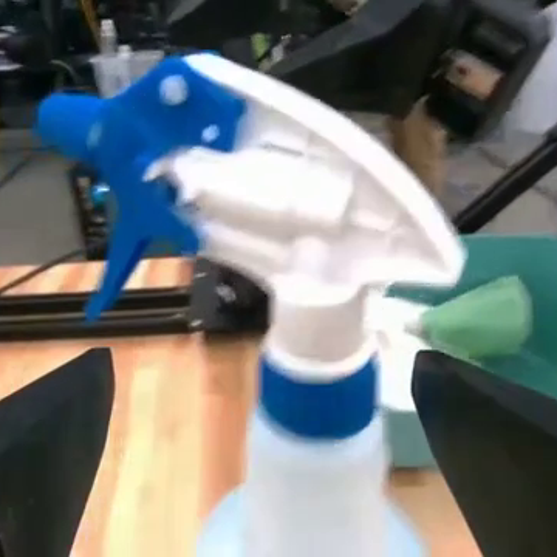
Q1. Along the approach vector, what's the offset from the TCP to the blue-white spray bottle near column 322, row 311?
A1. roughly 0.006 m

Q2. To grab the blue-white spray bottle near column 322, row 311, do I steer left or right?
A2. right

